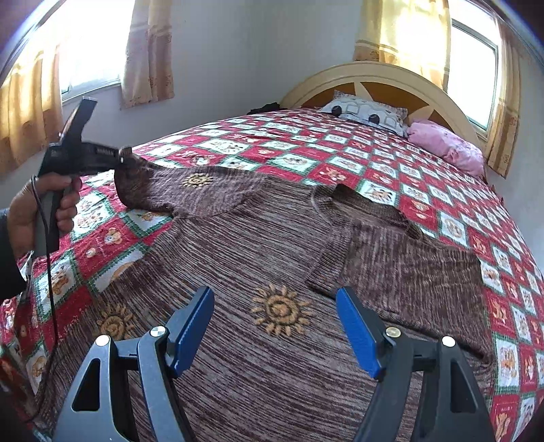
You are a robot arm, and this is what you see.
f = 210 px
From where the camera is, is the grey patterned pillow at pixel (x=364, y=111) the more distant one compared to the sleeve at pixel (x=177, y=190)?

yes

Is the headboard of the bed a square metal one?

No, the headboard is curved and looks like it's made of wood.

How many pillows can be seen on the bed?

Two pillows.

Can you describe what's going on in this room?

A bed with a red, white and green checked patterned cover has dark brown patterned clothing or fabric spread across it. At the left, a person's hand holds a black gripper device that is touching the end of the dark fabric, while another pair of gripper fingers shows at the bottom. Windows with yellowish curtains let in light on both sides of the grey-walled room.

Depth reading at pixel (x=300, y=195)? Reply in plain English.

The depth of pixel (x=300, y=195) is 32.2cm.

